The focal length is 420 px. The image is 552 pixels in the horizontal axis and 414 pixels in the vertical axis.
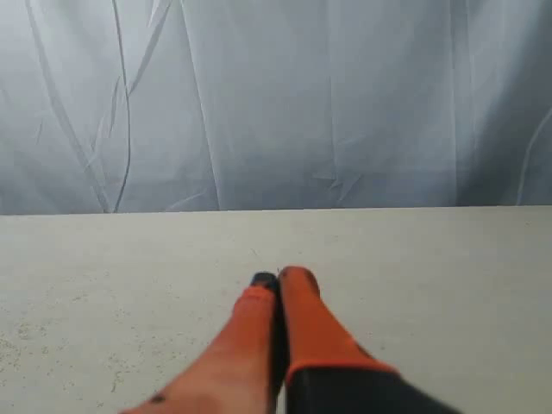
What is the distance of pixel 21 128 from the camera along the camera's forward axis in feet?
2.901

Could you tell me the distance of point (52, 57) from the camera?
807 millimetres

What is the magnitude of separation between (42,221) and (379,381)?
2.759ft

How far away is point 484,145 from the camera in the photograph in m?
0.766

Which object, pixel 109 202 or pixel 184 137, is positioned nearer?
pixel 184 137

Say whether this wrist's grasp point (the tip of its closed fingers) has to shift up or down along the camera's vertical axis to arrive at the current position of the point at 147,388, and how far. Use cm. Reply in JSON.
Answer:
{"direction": "down", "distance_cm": 16.6}

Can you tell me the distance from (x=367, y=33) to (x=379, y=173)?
25.7 centimetres

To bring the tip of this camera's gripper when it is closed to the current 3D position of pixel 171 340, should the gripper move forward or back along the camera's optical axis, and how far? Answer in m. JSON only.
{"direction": "forward", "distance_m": 0.365}

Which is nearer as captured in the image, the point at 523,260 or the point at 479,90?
the point at 523,260

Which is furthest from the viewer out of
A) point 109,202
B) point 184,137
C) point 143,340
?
point 109,202

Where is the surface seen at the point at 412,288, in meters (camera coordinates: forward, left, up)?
(0.530, -0.171, -0.123)

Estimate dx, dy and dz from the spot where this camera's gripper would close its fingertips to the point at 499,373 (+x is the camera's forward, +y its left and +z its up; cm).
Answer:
(29.0, -21.3, -14.2)

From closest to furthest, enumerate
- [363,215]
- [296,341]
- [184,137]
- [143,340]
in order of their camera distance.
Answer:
[296,341]
[143,340]
[363,215]
[184,137]

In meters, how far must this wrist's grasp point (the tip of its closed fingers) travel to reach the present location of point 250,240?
0.545

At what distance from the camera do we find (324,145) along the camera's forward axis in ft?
2.636

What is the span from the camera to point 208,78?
0.780 m

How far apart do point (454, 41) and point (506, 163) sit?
0.800ft

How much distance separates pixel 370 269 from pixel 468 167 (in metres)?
0.347

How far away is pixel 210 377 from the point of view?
0.227 ft

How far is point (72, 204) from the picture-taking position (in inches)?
37.47

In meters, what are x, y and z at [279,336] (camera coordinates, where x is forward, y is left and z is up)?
(0.113, -0.001, -0.039)

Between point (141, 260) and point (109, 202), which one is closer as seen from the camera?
point (141, 260)

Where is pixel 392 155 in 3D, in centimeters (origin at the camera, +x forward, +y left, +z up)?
(79.6, -21.9, 6.3)

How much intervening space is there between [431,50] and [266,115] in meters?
0.301

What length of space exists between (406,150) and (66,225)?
629 mm

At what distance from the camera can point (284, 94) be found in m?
0.771

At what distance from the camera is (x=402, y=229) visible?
25.71 inches
